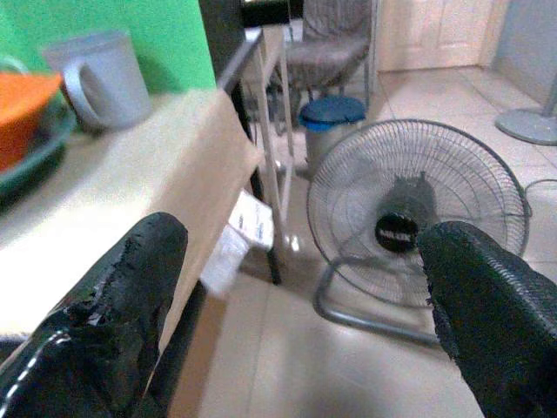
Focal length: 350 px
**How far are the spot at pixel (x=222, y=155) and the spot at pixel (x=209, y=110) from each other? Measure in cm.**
Close to 4.9 centimetres.

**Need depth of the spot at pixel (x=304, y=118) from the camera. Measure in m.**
The depth is 1.216 metres.

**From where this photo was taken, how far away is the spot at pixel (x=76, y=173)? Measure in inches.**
Depth: 10.9 inches.

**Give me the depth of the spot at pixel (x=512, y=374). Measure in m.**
0.063 metres or so.

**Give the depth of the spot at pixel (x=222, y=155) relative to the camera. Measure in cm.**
Estimated at 35.5 centimetres.

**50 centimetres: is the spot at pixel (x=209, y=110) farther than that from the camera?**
no

